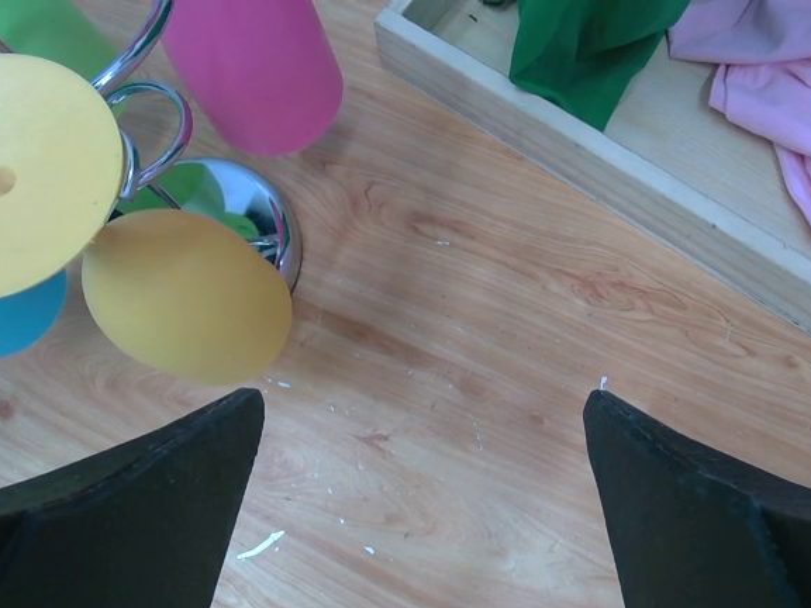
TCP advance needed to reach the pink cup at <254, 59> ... 18.0 cm.
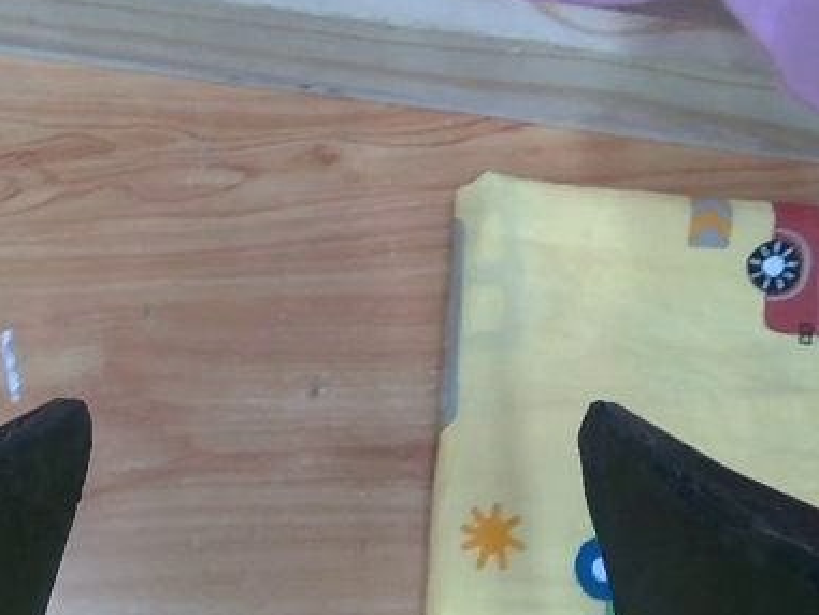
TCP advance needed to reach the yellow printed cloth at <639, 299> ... 10.4 cm.
